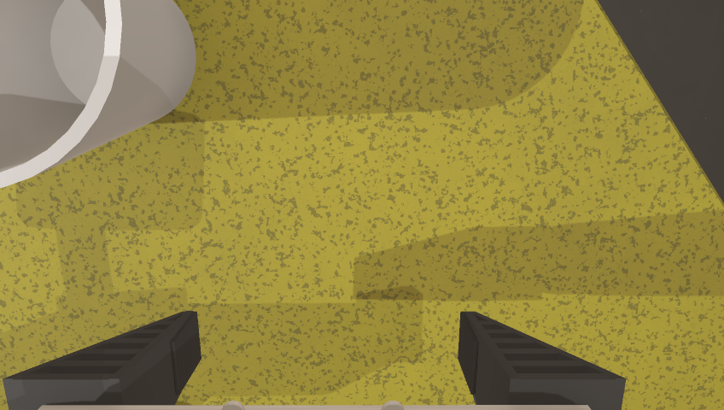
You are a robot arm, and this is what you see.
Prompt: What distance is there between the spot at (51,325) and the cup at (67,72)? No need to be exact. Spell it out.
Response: Ten centimetres

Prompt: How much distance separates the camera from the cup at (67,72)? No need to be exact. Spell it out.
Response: Sixteen centimetres

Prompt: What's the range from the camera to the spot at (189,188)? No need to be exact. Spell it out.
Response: Seventeen centimetres

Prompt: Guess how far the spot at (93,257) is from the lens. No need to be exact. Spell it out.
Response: Eighteen centimetres

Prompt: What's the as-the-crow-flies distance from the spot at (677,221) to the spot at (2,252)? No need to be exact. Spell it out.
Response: Twenty-seven centimetres

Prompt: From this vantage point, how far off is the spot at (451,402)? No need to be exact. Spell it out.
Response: Nineteen centimetres

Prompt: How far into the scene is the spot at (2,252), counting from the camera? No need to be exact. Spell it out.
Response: Seventeen centimetres

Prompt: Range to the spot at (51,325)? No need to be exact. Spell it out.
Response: Eighteen centimetres

